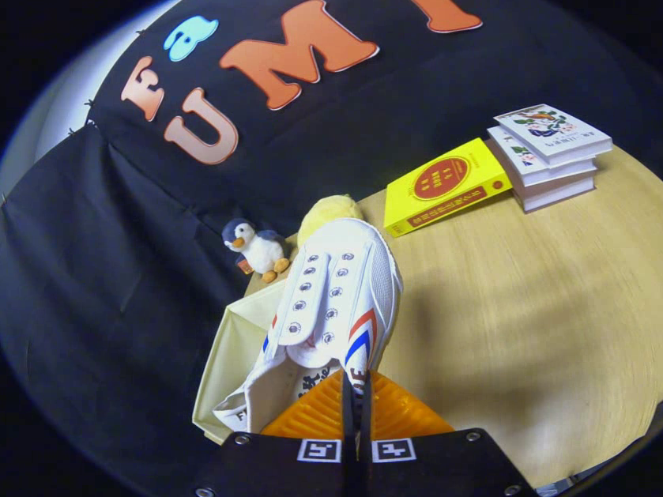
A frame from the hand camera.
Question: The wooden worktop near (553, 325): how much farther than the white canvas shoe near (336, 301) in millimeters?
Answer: 55 millimeters farther.

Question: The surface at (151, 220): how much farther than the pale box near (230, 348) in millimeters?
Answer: 530 millimeters farther.

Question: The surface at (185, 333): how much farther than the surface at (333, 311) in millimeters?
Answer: 772 millimeters farther.

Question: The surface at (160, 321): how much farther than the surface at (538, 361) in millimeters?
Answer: 657 millimeters farther.

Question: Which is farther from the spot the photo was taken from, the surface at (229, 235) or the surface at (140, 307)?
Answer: The surface at (140, 307), I'd say.

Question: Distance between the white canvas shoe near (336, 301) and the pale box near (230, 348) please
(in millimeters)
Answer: It's about 342 millimeters.

